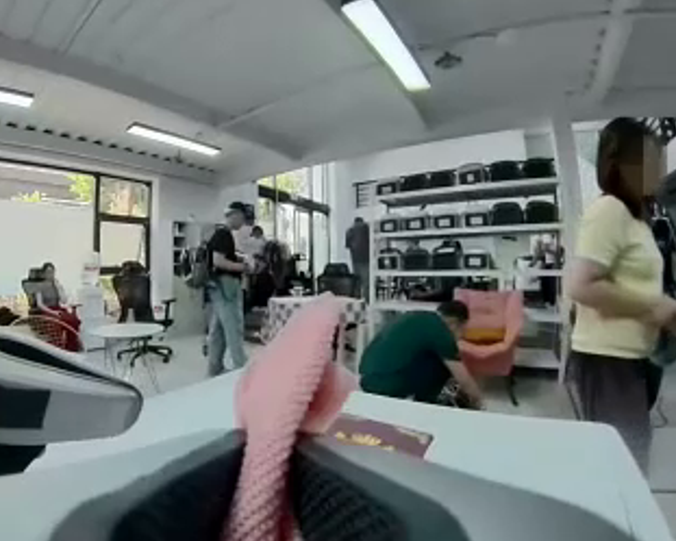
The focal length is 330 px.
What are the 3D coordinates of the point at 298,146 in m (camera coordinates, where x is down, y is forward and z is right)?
(-1.853, 4.704, -0.543)

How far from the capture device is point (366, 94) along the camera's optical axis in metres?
3.346

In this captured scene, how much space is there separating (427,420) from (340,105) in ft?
12.068

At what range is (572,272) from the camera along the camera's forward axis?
10.379 ft

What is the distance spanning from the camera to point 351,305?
3003 mm

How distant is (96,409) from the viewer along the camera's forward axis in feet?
0.397

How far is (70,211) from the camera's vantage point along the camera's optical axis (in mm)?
3684

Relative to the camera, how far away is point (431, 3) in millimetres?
2016

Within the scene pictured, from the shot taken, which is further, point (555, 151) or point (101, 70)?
point (555, 151)

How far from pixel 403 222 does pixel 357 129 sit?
1.499 m

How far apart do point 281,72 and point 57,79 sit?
2.061 m

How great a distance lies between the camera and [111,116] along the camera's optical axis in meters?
3.085

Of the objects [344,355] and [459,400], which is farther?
[344,355]

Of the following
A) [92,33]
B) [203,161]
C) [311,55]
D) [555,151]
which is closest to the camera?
[92,33]

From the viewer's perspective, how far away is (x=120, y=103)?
9.370ft

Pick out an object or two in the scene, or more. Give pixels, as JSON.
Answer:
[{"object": "cloth", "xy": [274, 463]}]

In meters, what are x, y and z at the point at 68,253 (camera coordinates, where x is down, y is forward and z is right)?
(-0.252, 3.666, -3.779)

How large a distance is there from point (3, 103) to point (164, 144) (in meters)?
2.225
